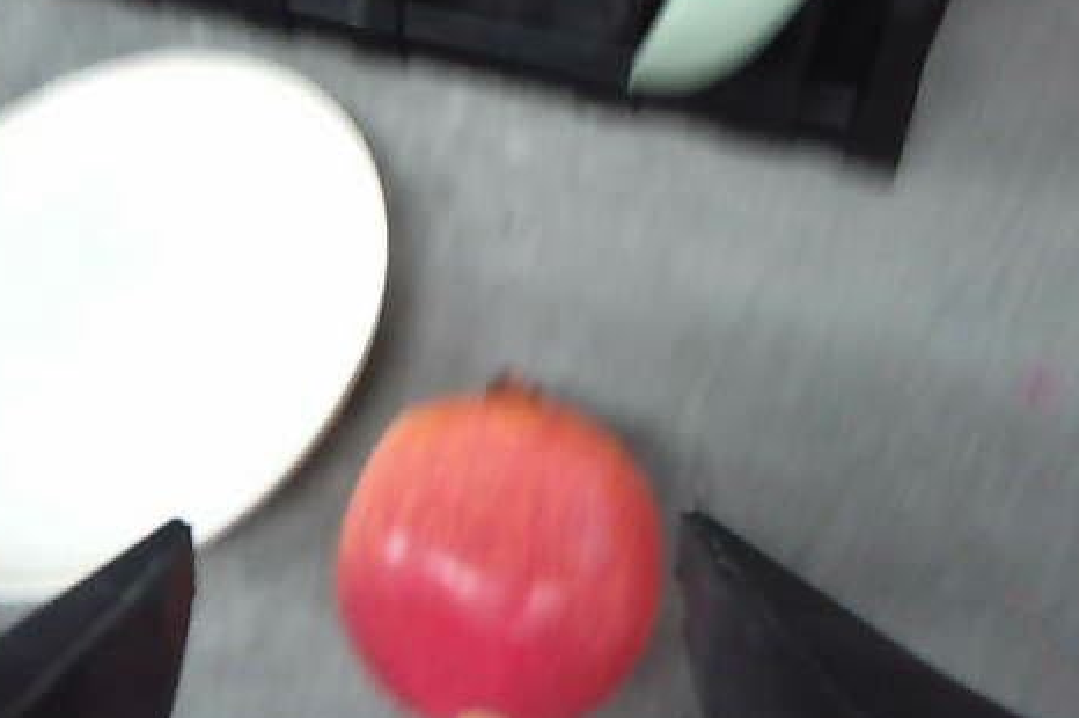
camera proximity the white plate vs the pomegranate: The pomegranate
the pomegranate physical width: 2.9 inches
